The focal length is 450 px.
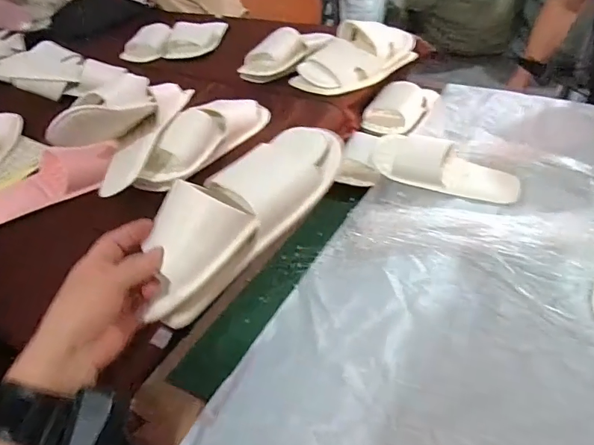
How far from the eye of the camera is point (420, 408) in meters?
0.463

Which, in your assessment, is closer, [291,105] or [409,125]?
[291,105]

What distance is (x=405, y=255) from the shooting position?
634 mm

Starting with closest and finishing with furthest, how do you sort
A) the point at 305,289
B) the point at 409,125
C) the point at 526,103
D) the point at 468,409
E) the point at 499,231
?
the point at 468,409
the point at 305,289
the point at 499,231
the point at 409,125
the point at 526,103

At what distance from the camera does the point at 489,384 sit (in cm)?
47.2

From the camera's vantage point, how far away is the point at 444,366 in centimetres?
49.6

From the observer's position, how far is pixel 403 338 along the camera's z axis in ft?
1.737

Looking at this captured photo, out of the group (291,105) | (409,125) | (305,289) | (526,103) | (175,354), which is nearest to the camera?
(175,354)

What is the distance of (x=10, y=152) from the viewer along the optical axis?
2.302 ft

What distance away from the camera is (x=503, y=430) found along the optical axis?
434 mm

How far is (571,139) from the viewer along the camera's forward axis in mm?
836

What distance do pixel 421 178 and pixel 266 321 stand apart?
1.153 ft

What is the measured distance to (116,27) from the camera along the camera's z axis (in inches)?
51.93

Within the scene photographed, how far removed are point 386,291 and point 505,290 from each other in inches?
5.91

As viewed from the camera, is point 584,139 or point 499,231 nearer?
point 499,231

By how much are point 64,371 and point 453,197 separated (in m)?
0.600

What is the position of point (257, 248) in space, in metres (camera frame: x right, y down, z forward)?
(-0.038, 0.025, 0.429)

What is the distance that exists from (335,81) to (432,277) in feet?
1.301

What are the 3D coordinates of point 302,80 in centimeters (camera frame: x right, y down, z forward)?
(1.0, -26.1, 82.3)

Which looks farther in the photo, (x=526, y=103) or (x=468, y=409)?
(x=526, y=103)

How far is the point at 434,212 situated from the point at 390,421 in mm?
345

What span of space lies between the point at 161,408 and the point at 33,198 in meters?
0.341

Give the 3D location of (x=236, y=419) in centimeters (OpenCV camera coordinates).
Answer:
(-6.2, 20.3, 46.3)
